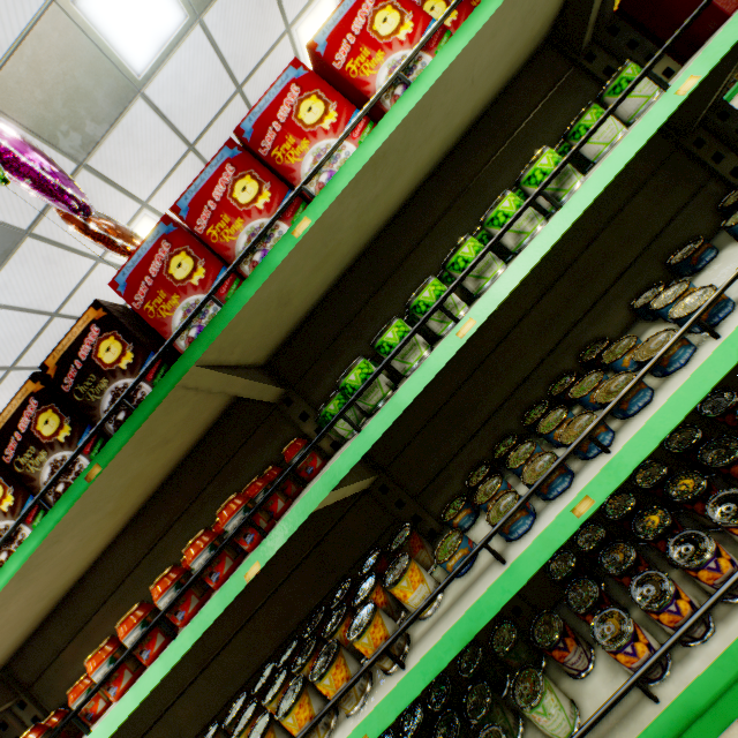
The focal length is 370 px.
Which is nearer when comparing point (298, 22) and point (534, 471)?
point (534, 471)

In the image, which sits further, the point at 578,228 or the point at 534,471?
the point at 578,228

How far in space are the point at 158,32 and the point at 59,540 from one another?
13.9 feet

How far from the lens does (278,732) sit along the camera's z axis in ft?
4.20

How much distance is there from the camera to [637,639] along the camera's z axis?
114cm

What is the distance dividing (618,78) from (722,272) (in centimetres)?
80

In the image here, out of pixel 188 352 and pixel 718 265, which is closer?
pixel 188 352

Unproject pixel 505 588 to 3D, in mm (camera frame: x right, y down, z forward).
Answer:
(407, 654, 1099)

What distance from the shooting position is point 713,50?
106 centimetres

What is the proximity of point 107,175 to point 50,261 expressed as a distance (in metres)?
1.14

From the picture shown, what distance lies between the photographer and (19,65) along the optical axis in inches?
108

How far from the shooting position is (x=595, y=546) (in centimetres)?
150

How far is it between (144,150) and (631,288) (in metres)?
4.74

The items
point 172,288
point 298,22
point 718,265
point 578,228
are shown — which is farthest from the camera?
point 298,22

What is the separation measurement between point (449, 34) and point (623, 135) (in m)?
0.70

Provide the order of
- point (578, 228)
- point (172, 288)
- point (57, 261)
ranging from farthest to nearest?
point (57, 261)
point (578, 228)
point (172, 288)

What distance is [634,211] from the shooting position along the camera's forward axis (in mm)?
1645

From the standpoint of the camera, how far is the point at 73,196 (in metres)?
1.91

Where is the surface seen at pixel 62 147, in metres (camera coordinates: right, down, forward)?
(-2.79, -2.02, 3.36)

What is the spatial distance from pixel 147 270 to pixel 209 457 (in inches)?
37.1

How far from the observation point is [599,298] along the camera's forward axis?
166cm

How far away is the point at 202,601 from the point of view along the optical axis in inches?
50.7

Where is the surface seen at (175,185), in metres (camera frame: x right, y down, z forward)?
(-2.42, -2.31, 4.63)
